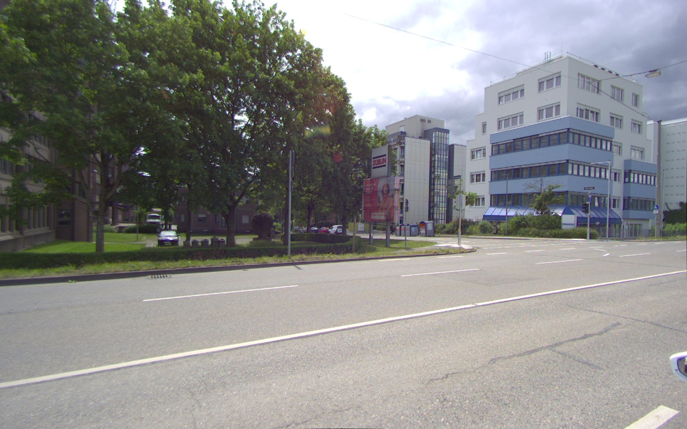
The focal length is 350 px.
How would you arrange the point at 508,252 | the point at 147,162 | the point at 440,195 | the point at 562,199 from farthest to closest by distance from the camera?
the point at 440,195, the point at 562,199, the point at 508,252, the point at 147,162

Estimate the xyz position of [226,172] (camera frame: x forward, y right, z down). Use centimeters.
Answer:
(1669, -566, -205)

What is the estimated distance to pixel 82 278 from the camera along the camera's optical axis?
28.1 feet

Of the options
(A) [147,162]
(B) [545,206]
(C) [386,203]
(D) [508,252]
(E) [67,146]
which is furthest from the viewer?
(B) [545,206]

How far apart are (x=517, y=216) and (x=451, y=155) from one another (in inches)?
1552

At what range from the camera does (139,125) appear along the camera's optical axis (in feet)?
46.8

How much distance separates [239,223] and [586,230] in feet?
140

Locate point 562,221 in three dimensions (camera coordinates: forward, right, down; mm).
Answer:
(34874, 21449, 402)

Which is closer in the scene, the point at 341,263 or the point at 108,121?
the point at 341,263

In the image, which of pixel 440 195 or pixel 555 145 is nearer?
pixel 555 145

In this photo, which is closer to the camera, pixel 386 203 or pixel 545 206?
pixel 386 203

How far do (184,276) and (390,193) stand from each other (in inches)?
645

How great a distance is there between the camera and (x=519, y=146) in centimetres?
4836

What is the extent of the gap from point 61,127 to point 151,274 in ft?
22.7

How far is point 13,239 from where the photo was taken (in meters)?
23.6

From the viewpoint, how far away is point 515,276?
889 cm

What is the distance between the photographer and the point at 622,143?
50871 mm

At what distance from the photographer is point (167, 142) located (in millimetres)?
15282

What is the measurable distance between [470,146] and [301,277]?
177ft

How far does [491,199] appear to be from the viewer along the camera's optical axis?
52.9 m

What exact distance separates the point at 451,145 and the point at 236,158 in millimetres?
64895

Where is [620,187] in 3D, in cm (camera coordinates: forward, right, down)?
(5058, 3933, -410)

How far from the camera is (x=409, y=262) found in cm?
1199
